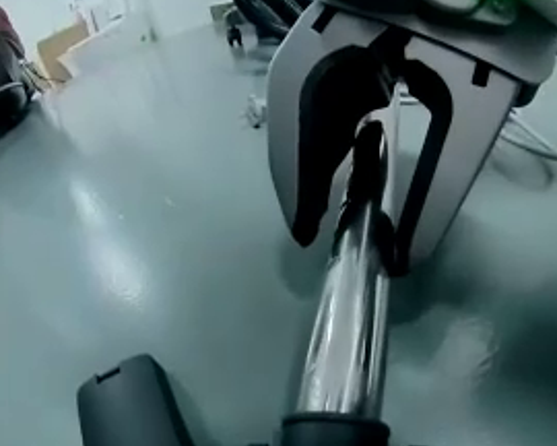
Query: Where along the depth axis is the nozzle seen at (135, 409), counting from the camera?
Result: 4.6 inches
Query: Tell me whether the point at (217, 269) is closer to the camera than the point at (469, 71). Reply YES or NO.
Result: NO
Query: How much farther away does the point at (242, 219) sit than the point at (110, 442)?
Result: 5.7 inches
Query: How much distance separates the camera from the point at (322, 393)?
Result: 3.7 inches
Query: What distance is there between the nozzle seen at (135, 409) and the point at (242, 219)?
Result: 6.3 inches
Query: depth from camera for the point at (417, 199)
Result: 4.9 inches
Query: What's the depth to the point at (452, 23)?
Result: 4.4 inches
